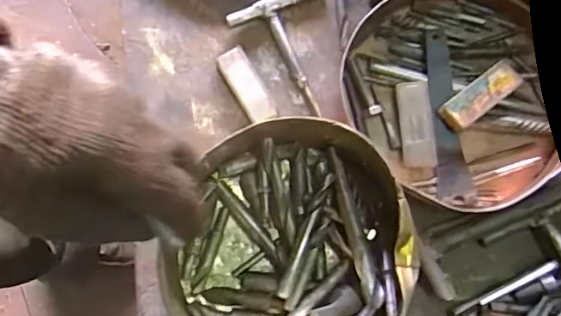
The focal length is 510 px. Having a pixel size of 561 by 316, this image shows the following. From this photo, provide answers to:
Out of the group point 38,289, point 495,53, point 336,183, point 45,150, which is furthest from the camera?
point 38,289

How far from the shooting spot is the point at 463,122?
1.422 ft

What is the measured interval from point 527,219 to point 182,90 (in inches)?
12.82

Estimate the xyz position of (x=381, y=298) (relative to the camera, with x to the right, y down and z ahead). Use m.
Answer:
(0.076, 0.106, 0.384)

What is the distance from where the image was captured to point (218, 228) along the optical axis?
0.43 meters

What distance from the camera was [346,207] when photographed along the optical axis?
1.343ft

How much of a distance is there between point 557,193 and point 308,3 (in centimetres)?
27.9

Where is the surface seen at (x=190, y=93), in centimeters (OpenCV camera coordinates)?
(-8.4, -6.0, 47.5)

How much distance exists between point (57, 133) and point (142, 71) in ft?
0.78

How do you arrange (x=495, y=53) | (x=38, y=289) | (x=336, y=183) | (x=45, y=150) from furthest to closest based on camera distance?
(x=38, y=289) → (x=495, y=53) → (x=336, y=183) → (x=45, y=150)

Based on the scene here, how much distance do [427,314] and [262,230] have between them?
0.16 m

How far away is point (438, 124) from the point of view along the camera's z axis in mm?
452

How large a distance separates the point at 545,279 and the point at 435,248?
0.09 m

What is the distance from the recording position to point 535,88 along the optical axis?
461mm

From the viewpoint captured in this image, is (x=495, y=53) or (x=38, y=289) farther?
(x=38, y=289)

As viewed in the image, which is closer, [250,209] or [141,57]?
[250,209]

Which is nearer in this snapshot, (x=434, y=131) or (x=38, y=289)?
(x=434, y=131)

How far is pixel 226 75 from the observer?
0.47 metres

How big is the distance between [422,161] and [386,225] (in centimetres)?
6.9

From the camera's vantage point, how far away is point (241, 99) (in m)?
0.46

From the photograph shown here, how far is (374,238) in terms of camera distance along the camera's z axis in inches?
16.34

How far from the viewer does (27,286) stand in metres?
1.06

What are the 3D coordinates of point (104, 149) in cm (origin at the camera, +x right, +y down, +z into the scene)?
(-8.7, -0.4, 25.2)
